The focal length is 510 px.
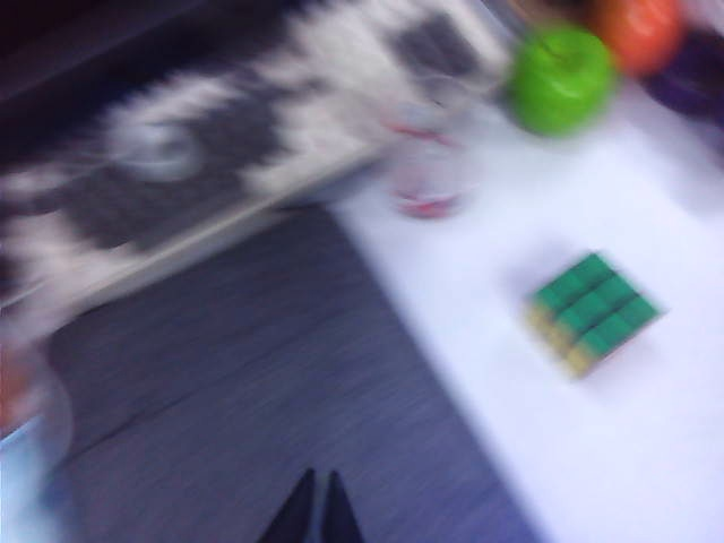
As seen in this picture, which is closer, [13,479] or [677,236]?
[13,479]

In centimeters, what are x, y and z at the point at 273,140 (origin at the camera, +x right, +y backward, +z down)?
(-8.2, -42.7, -11.0)

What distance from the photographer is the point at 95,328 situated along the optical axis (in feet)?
1.319

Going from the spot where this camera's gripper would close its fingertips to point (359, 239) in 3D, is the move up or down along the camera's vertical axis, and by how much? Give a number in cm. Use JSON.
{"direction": "up", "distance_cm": 6.5}

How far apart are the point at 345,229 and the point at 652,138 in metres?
0.267

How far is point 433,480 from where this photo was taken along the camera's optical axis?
331mm

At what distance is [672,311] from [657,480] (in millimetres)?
118

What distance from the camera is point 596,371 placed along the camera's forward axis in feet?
1.198

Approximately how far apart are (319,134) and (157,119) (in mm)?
137

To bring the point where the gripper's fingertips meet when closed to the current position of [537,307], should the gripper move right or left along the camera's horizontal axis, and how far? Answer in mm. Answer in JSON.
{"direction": "right", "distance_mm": 119}

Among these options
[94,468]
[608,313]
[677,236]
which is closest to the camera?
[608,313]

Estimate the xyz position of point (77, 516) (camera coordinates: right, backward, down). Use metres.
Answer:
(-0.199, -0.348, 0.165)

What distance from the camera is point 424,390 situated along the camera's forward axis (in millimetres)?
355

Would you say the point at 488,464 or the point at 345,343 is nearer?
the point at 488,464

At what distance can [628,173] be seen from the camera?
42.1 cm

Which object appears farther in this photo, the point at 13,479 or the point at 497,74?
the point at 497,74

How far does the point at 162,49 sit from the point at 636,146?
407 millimetres

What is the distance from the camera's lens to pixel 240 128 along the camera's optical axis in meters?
0.430

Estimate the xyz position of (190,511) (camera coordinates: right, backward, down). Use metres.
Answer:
(-0.120, -0.343, 0.159)

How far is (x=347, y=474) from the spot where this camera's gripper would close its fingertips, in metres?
0.262

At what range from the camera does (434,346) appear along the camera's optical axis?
387 millimetres

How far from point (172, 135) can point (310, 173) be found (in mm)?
121

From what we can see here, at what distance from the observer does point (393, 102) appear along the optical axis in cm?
42.9

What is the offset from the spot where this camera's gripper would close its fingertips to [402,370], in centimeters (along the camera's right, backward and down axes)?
(3.1, -26.7, 3.1)

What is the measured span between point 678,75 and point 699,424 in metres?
0.274

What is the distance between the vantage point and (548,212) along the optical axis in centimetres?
41.7

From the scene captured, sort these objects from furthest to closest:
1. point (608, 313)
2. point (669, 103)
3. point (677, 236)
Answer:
point (669, 103) > point (677, 236) > point (608, 313)
